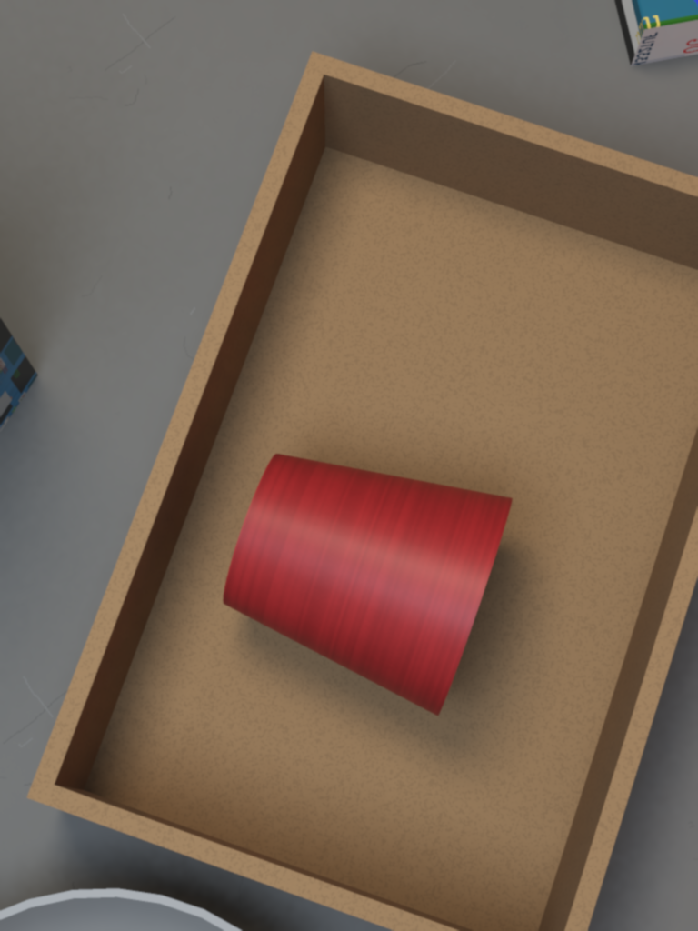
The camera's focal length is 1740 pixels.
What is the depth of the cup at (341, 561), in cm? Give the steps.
Physical size: about 9.0 cm
Endpoints: (242, 529), (477, 607)
Size in pixels = sqrt((477 - 242)^2 + (607 - 529)^2) = 248 px
Depth = focal length * physical size / size in pixels = 1740 * 9.0 / 248 = 63.1 cm
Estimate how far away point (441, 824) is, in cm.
68.1
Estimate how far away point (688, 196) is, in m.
0.662
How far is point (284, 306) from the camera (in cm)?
72.5
